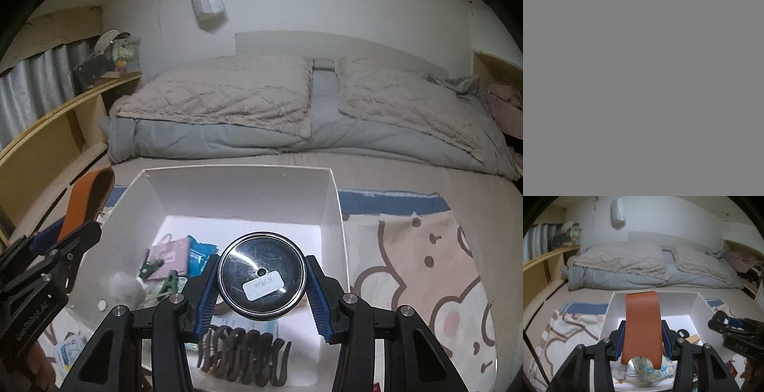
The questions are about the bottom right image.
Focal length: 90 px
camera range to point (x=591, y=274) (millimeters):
517
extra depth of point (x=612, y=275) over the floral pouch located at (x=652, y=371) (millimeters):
381
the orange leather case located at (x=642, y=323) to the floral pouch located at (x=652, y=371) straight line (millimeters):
172
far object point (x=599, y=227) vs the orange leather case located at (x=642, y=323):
point (x=599, y=227)
